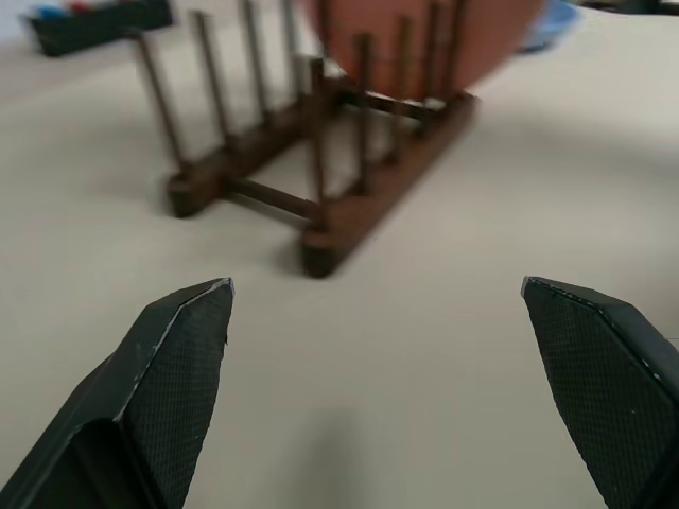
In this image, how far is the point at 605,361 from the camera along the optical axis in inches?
2.81

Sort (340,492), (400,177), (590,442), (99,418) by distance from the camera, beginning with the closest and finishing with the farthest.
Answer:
(99,418) → (590,442) → (340,492) → (400,177)

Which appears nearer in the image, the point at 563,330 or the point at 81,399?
the point at 81,399

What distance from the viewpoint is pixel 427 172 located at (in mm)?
299

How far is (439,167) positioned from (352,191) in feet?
0.308

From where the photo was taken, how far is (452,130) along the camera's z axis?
12.39 inches

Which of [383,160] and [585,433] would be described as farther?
[383,160]

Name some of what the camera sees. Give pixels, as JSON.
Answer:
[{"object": "rack", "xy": [317, 190]}]

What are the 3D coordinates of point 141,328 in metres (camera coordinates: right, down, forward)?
(-0.034, 0.012, 0.071)

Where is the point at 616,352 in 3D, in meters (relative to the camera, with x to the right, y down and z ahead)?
(0.046, 0.016, 0.069)

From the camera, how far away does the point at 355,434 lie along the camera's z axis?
5.93 inches

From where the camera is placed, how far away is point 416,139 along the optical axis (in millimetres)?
287

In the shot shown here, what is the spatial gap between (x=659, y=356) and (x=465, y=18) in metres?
0.265

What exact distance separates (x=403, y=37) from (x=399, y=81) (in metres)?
0.023

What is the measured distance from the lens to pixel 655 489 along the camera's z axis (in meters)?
0.061

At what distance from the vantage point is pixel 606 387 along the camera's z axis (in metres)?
0.071

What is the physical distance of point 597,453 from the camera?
73 mm
